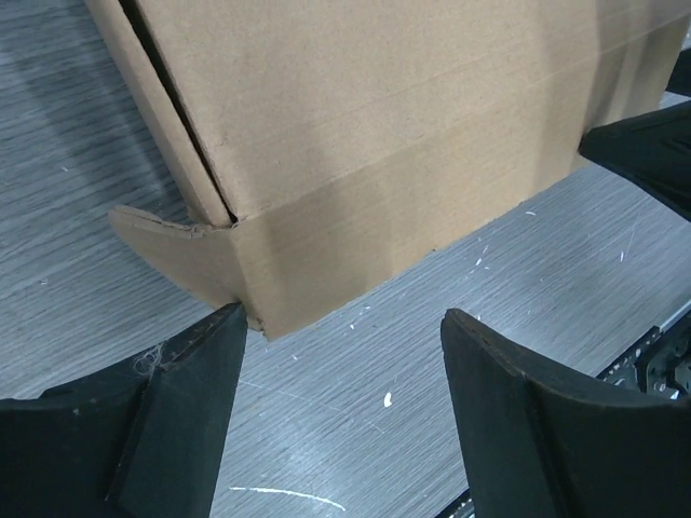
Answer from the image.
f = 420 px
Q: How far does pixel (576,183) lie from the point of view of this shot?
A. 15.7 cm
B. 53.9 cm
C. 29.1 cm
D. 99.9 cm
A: C. 29.1 cm
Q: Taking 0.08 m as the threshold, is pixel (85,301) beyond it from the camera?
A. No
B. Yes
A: B. Yes
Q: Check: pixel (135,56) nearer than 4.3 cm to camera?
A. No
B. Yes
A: A. No
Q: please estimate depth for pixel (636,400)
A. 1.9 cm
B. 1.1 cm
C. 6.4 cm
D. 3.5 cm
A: C. 6.4 cm
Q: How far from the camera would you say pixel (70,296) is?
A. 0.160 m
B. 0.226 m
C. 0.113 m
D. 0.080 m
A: A. 0.160 m
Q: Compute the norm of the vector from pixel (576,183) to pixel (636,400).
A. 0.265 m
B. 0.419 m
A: A. 0.265 m
